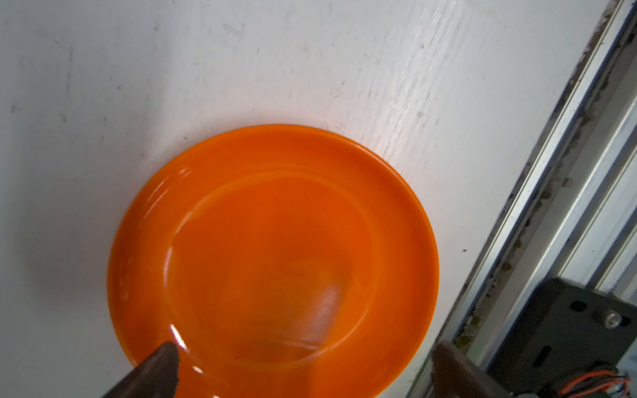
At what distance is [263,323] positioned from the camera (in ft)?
0.45

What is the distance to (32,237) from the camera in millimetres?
112

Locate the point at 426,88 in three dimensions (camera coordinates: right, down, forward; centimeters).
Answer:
(4.9, -4.7, 12.3)

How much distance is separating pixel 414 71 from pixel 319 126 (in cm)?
4.8

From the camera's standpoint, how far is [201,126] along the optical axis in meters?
0.11

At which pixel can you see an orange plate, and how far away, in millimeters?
(273,275), 131 millimeters

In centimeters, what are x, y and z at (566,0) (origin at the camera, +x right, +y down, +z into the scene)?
(10.9, -8.2, 12.3)

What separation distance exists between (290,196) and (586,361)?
0.21 m

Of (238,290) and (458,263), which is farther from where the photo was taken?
(458,263)

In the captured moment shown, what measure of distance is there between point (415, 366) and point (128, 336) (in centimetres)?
16.2

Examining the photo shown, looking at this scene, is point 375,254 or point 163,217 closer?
point 163,217

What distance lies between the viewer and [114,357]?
0.13 meters

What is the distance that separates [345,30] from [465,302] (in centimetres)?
15.8

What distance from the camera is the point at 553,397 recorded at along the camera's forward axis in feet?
0.57

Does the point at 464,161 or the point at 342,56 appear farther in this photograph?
the point at 464,161

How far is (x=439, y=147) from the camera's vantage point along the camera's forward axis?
13.1 cm

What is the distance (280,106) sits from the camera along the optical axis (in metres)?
0.12

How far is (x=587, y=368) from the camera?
6.80 inches
